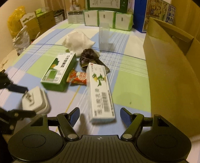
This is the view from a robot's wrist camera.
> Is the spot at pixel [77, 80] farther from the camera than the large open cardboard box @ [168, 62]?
yes
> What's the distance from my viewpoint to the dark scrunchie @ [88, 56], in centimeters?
23.2 cm
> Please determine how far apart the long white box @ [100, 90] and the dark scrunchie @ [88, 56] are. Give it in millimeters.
108 mm
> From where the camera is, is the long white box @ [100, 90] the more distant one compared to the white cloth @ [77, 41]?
no
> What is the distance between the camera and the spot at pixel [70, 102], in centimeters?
19.3 cm
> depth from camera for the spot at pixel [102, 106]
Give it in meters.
0.152 m
